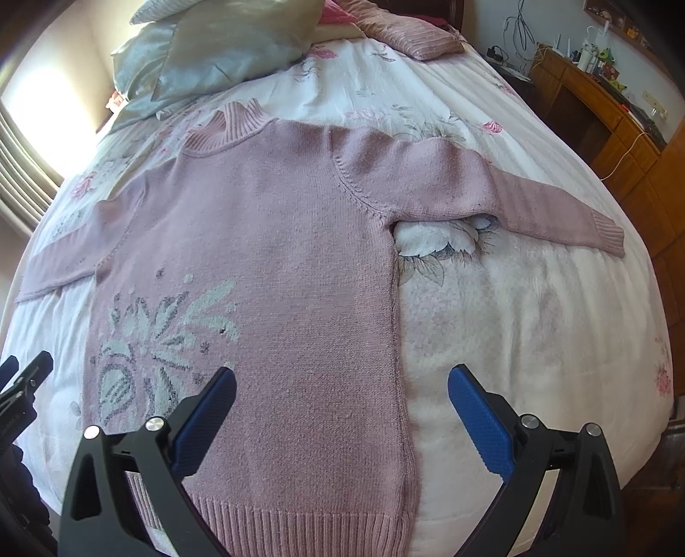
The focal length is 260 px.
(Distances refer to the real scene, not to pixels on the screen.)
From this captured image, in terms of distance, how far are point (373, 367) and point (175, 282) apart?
9.51 inches

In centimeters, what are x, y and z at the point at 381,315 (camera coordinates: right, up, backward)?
(3.6, -2.1, -24.1)

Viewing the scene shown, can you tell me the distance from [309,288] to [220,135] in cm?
31.4

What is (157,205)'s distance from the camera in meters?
0.322

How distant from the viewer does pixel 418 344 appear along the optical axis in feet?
0.781

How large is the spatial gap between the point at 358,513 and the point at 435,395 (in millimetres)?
135

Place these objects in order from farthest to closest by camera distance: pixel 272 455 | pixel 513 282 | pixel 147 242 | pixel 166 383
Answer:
pixel 147 242, pixel 513 282, pixel 166 383, pixel 272 455

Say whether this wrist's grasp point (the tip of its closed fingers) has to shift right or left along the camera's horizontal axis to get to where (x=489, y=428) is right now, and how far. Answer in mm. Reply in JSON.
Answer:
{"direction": "right", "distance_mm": 48}

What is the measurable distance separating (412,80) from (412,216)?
1.527 feet

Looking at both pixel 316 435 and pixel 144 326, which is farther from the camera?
pixel 144 326

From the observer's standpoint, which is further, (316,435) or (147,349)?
(147,349)

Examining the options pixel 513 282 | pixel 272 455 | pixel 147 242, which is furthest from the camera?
pixel 147 242

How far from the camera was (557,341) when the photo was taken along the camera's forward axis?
0.765 feet

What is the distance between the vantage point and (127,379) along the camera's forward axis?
0.225m

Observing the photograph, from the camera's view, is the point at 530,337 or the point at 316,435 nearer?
the point at 316,435

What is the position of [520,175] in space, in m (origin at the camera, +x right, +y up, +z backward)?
(0.295, 0.194, -0.332)

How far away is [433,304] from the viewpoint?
25.2cm

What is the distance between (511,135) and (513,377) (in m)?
0.453

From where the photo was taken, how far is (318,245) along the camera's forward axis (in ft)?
0.903

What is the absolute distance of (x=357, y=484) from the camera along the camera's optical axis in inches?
7.40

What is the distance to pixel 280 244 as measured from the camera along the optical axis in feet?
0.911

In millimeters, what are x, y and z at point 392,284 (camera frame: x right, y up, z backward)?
(48, 7, -253)

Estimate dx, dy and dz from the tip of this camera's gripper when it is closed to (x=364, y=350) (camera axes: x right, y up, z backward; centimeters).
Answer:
(1.9, -1.6, -10.2)

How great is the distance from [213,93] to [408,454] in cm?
83.5

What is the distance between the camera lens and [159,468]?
4.4cm

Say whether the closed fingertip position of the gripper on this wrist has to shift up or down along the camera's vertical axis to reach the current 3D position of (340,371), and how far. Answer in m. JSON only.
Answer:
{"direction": "down", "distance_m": 0.034}

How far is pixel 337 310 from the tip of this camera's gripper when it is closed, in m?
0.119
